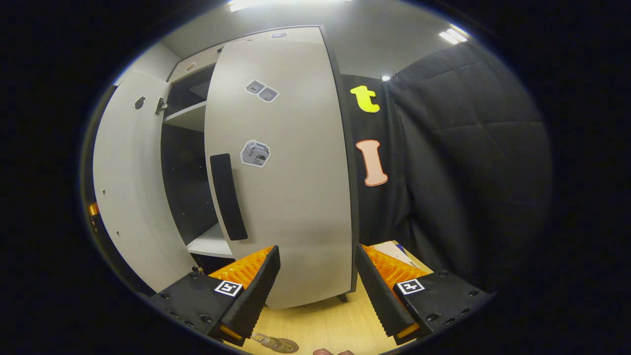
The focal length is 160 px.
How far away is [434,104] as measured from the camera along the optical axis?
0.61 meters

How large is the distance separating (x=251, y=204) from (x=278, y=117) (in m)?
0.18

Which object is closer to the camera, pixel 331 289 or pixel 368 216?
pixel 331 289

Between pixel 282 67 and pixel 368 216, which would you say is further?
pixel 368 216

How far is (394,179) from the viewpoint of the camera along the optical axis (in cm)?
96.8

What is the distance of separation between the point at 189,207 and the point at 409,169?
1146 millimetres

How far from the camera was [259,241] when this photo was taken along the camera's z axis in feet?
0.84

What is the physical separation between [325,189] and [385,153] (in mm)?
836

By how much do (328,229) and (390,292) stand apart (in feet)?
0.77

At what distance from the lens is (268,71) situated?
225 millimetres

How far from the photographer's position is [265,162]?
24.6cm

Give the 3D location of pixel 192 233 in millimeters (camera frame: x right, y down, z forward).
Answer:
(-361, 171, 321)

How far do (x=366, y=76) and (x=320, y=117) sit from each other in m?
1.29

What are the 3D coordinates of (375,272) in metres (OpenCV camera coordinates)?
(0.041, 0.073, 0.088)

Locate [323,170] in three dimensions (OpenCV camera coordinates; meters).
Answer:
(0.010, -0.021, 0.276)

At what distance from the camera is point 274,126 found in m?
0.24

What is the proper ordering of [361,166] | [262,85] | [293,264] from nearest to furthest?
[262,85] < [293,264] < [361,166]

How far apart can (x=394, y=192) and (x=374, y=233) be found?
0.34 metres

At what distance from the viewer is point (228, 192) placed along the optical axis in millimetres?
211

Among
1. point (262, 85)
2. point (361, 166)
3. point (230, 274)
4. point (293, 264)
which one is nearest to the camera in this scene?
point (230, 274)

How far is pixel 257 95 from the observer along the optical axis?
227 mm

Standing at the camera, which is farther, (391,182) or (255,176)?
(391,182)

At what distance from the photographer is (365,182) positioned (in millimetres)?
893
